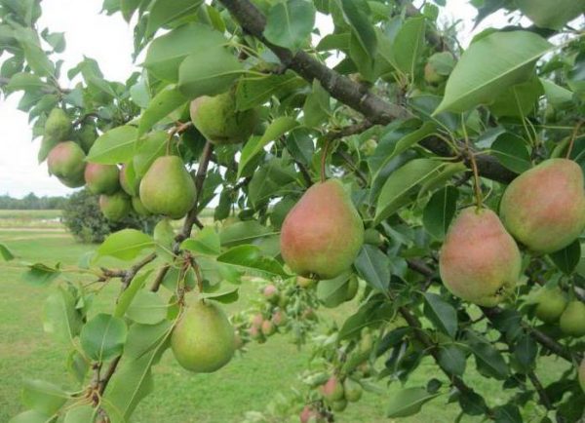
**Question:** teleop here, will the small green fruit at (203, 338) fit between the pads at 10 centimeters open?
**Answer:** Yes.

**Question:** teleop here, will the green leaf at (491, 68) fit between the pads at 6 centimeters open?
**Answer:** Yes.

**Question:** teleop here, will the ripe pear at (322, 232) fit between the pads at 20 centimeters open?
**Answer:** Yes.

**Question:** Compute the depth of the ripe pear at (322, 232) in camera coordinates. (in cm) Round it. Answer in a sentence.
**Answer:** Looking through the camera, the ripe pear at (322, 232) is about 79 centimeters away.

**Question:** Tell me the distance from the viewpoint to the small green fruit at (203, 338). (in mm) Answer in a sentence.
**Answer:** The distance between the lens and the small green fruit at (203, 338) is 846 millimeters.

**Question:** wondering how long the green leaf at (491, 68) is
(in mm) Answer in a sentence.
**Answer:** Based on the photo, the length of the green leaf at (491, 68) is estimated at 98 millimeters.

